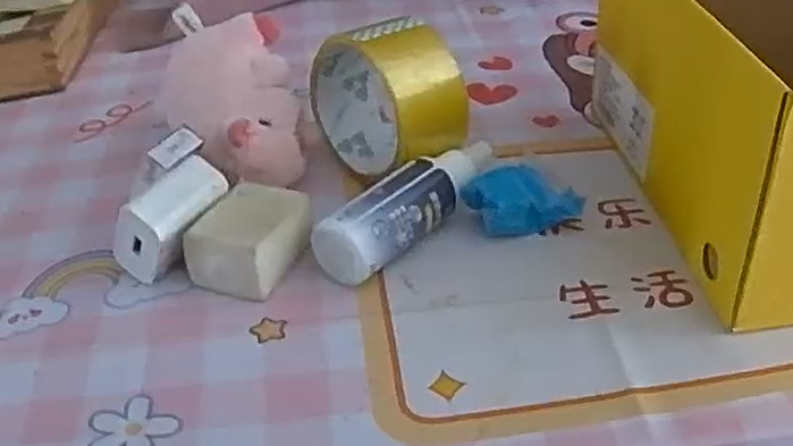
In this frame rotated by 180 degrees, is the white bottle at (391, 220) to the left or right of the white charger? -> left
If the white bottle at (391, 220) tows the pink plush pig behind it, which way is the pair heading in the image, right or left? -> right
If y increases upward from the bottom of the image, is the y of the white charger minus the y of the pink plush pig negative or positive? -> negative
